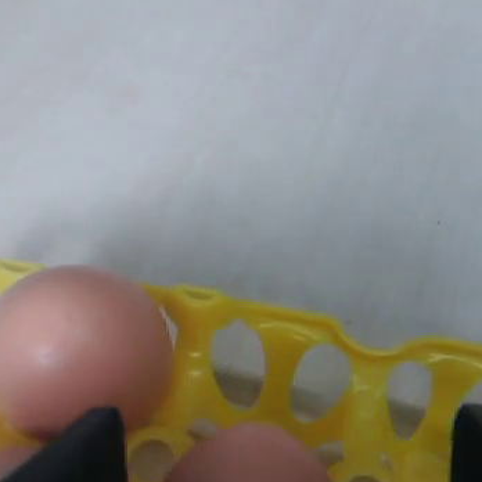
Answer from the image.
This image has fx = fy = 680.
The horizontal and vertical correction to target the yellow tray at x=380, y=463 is 2.4 cm right and 3.5 cm down.
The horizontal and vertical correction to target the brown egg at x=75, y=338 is 4.5 cm left and 0.9 cm up.
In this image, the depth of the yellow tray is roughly 17.6 cm.
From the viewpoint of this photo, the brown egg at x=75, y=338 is 14.5 cm away.
